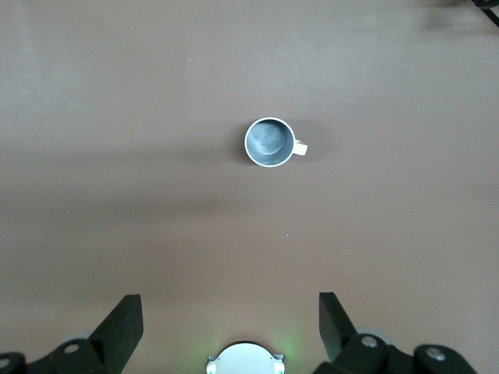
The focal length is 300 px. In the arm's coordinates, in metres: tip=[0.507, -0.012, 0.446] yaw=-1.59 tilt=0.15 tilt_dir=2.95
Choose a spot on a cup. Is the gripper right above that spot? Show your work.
Cup: pixel (270, 143)
Spot straight below the gripper: (249, 159)
Error right in the picture: about 0.042 m
Error up in the picture: about 0.032 m
Picture right, in the arm's axes = (cos(yaw), sin(yaw)) = (cos(-1.59), sin(-1.59)) = (-0.019, -1.000)
Picture up, in the arm's axes = (-sin(yaw), cos(yaw)) = (1.000, -0.019)
Move = error right * picture right + error up * picture up = 0.042 * (-0.019, -1.000) + 0.032 * (1.000, -0.019) = (0.031, -0.043) m
New position = tip + move = (0.507, -0.012) + (0.031, -0.043) = (0.538, -0.055) m
Distance to move = sqrt(0.031^2 + (-0.043)^2) = 0.053 m
Lined up (within 0.02 m)? 0.053 >= 0.02, so no
